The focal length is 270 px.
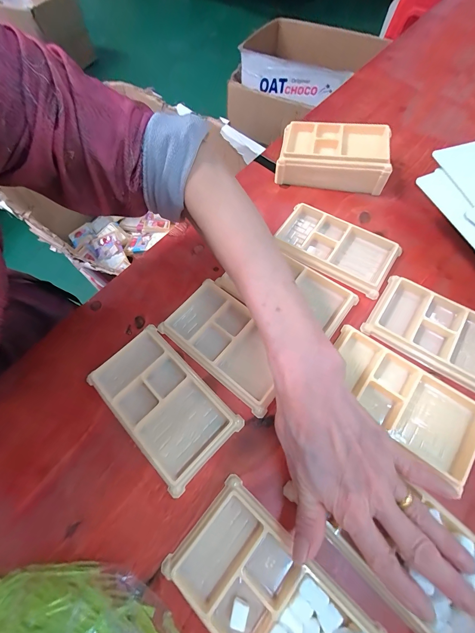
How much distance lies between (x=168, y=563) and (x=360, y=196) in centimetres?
43.4

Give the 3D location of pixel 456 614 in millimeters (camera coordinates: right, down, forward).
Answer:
(143, 195, 173)

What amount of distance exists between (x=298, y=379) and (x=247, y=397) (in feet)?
0.247

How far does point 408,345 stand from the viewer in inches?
10.00

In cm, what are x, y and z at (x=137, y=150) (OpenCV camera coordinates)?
(-7.4, -12.2, 19.5)

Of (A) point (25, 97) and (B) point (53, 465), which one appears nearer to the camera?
(A) point (25, 97)

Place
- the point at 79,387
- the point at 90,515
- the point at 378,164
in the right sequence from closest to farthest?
1. the point at 90,515
2. the point at 79,387
3. the point at 378,164

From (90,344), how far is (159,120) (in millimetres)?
217

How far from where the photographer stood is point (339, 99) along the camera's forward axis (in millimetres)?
494

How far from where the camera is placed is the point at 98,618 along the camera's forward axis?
0.178 metres

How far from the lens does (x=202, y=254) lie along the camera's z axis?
12.68 inches

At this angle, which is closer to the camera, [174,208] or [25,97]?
[25,97]

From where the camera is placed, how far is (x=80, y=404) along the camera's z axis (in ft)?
0.825

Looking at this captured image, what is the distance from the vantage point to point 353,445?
0.175m

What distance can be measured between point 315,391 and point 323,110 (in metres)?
0.562

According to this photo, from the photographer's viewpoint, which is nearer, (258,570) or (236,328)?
(258,570)

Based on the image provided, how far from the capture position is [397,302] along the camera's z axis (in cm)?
28.4

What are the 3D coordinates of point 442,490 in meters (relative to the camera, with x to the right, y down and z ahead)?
(0.144, 0.123, 0.187)

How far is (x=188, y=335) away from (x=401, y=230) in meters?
0.293

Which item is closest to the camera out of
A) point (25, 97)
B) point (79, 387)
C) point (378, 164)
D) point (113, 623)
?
point (25, 97)

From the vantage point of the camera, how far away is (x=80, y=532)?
0.679 ft

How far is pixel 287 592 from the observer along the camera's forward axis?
0.180 meters

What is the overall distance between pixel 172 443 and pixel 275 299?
0.154 m
